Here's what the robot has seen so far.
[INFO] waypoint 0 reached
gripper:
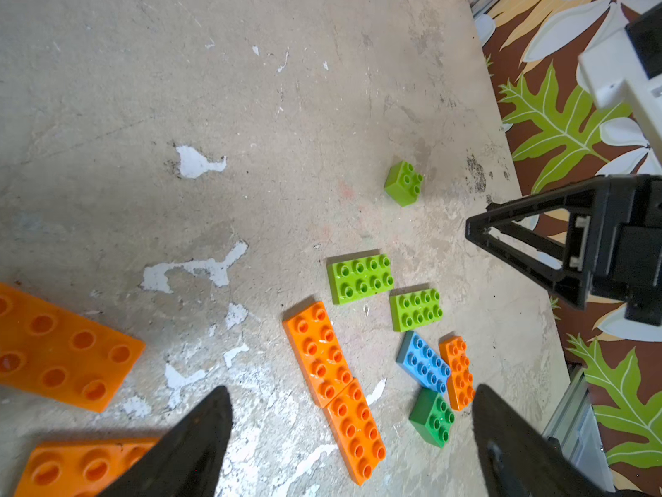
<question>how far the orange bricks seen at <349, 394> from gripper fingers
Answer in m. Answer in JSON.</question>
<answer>{"estimate_m": 0.129}</answer>
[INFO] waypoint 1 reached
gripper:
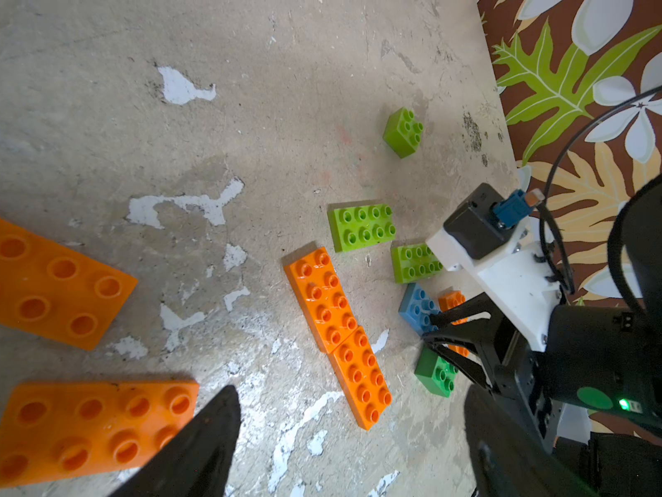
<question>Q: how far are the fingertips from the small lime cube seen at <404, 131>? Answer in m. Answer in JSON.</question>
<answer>{"estimate_m": 0.234}</answer>
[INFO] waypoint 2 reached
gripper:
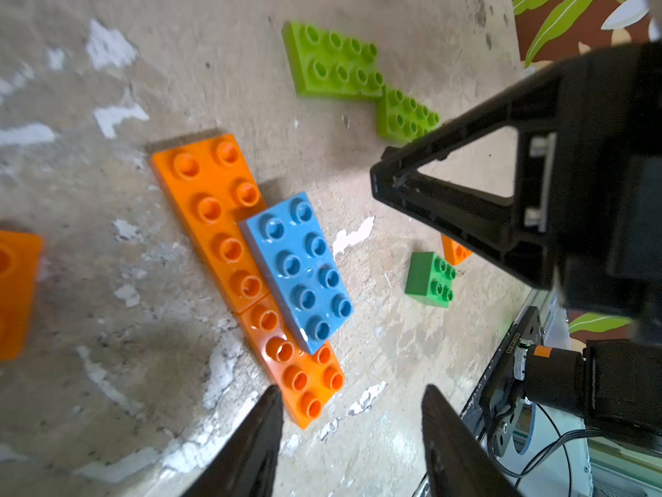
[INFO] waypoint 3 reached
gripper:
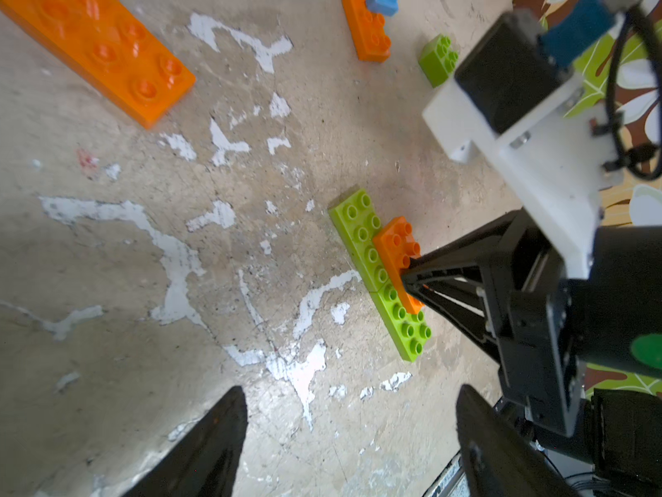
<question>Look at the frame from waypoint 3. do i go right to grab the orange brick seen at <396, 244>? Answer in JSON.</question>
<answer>{"estimate": true}</answer>
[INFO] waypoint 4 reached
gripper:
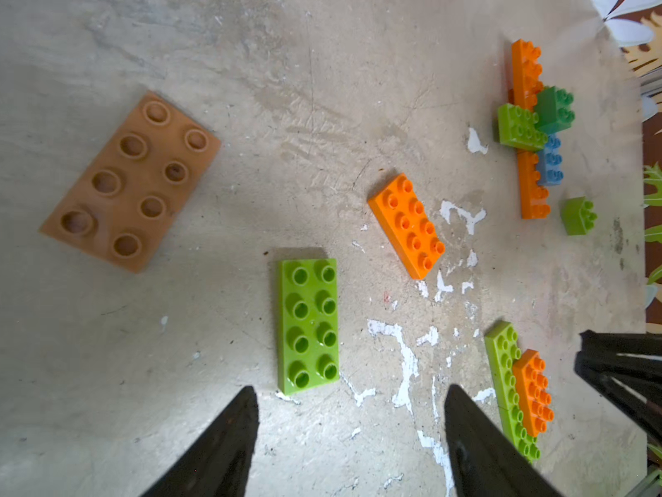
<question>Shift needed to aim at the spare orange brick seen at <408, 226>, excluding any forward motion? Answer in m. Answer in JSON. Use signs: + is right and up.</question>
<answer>{"right_m": 0.036, "up_m": 0.015}</answer>
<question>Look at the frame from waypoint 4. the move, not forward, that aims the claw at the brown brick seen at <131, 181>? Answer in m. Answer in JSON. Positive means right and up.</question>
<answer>{"right_m": -0.087, "up_m": 0.059}</answer>
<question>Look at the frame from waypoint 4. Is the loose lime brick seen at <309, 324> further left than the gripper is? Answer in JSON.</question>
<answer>{"estimate": true}</answer>
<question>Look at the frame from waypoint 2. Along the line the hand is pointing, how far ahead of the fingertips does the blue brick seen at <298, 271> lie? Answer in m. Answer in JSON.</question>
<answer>{"estimate_m": 0.042}</answer>
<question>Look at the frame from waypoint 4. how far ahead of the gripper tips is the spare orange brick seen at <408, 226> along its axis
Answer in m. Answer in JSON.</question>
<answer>{"estimate_m": 0.105}</answer>
